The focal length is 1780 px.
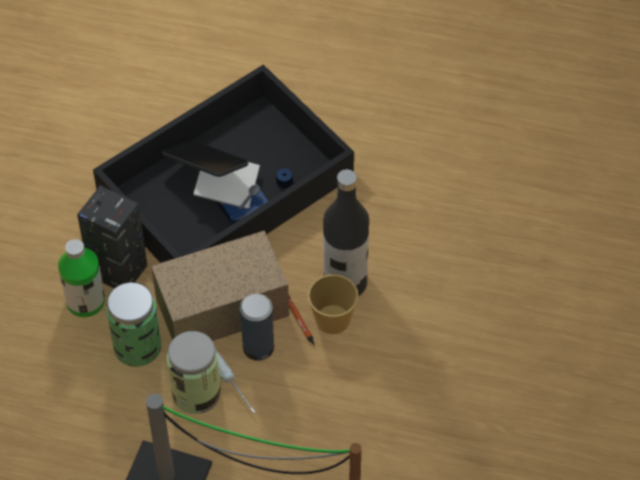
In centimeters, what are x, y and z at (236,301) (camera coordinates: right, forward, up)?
(-13.8, 294.0, -10.1)

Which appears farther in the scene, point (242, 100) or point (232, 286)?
point (242, 100)

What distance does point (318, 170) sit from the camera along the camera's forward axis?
10.240ft

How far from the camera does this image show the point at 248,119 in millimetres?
3278

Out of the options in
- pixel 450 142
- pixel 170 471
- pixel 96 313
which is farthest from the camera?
pixel 450 142

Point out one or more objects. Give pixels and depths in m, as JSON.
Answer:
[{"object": "phone", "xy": [205, 158], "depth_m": 3.128}, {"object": "jar", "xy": [194, 372], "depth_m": 2.821}]

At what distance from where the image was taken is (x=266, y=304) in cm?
289.3

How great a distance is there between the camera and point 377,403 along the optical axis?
2941 mm

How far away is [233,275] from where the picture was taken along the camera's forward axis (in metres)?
2.967

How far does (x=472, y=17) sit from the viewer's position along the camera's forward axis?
342.2 cm

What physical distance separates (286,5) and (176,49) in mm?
235

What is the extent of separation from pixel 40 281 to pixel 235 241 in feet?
1.165

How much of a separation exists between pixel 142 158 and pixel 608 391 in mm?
917

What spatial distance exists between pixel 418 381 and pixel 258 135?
1.921ft

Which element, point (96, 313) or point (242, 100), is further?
point (242, 100)

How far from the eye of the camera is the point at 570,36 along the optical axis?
11.134ft

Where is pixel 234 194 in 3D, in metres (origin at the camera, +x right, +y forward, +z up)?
(-0.150, 3.138, 0.080)

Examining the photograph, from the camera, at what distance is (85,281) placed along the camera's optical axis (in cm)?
295.3
